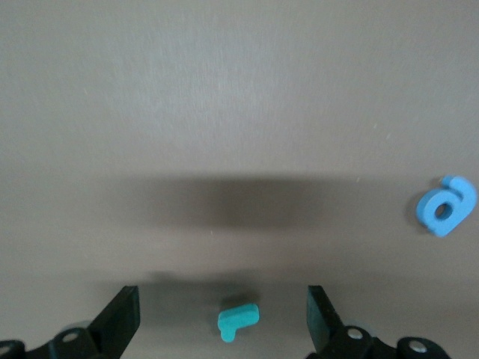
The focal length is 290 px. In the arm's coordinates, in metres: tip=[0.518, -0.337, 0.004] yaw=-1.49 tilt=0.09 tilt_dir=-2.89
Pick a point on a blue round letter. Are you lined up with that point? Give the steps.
Blue round letter: at (447, 207)
Spot straight below the gripper: (224, 281)
Gap right in the picture ≈ 0.132 m
Gap up in the picture ≈ 0.042 m
Picture right, in the arm's axes = (cos(yaw), sin(yaw)) = (cos(-1.49), sin(-1.49)) = (0.081, -0.997)
Picture up, in the arm's axes = (-sin(yaw), cos(yaw)) = (0.997, 0.081)
Move = gap right * picture right + gap up * picture up = 0.132 * (0.081, -0.997) + 0.042 * (0.997, 0.081) = (0.053, -0.128) m
New position = tip + move = (0.518, -0.337) + (0.053, -0.128) = (0.571, -0.465) m
Distance to move = sqrt(0.053^2 + (-0.128)^2) = 0.139 m
Lined up (within 0.02 m)? 0.139 >= 0.02, so no
